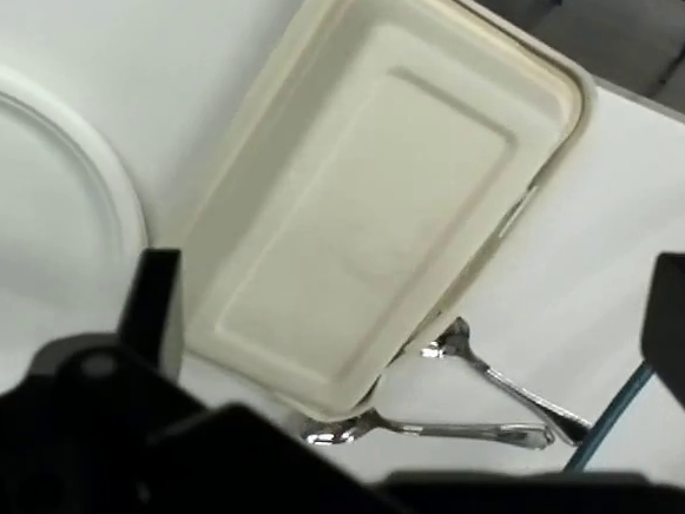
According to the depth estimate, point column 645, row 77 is 1.404 m from the camera.
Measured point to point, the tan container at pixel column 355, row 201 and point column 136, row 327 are 0.294 m apart.
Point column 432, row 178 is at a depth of 0.415 m.
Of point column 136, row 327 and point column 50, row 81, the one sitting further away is point column 50, row 81.
